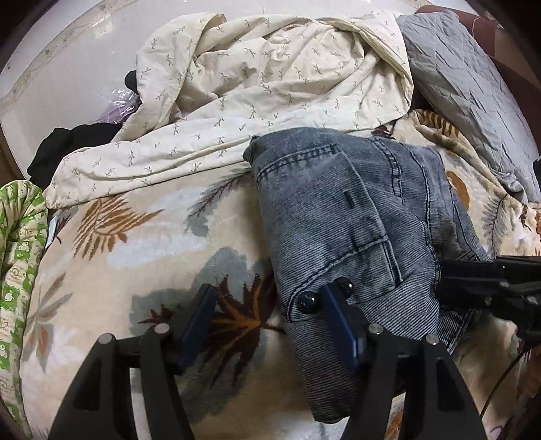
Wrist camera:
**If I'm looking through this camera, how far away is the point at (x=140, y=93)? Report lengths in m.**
approx. 0.230 m

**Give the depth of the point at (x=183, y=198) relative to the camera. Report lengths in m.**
approx. 0.232 m

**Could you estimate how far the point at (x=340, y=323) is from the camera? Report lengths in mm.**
approx. 79 mm

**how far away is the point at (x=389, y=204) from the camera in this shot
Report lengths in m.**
approx. 0.115 m

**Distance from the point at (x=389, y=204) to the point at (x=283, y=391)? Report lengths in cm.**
approx. 13.7 cm

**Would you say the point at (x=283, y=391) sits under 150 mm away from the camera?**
yes

